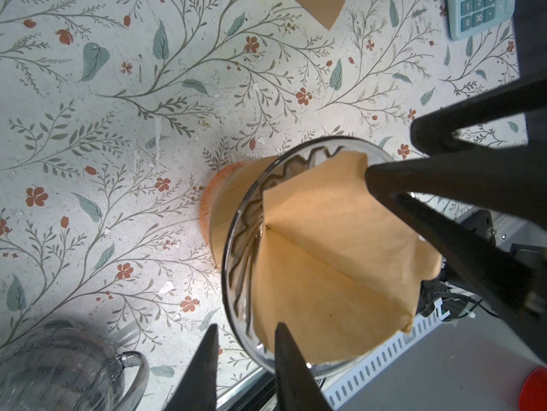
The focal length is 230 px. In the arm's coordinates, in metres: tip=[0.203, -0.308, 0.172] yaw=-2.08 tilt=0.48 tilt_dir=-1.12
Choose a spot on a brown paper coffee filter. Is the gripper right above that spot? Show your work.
Brown paper coffee filter: at (349, 233)
Where the gripper would land: (239, 330)
Gap right in the picture ≈ 0.069 m
Gap up in the picture ≈ 0.033 m
Picture right, in the arm's axes = (cos(yaw), sin(yaw)) = (cos(-2.08), sin(-2.08)) = (-0.487, -0.873)
Picture up, in the arm's axes = (-sin(yaw), cos(yaw)) = (0.873, -0.487)
Move = gap right · picture right + gap up · picture up = 0.069 · (-0.487, -0.873) + 0.033 · (0.873, -0.487) = (-0.005, -0.076) m
New position = tip + move = (0.203, -0.308) + (-0.005, -0.076) = (0.198, -0.384) m
Length of the move = √((-0.005)² + (-0.076)²) = 0.076 m
Lined up (within 0.02 m)? 0.076 ≥ 0.02, so no
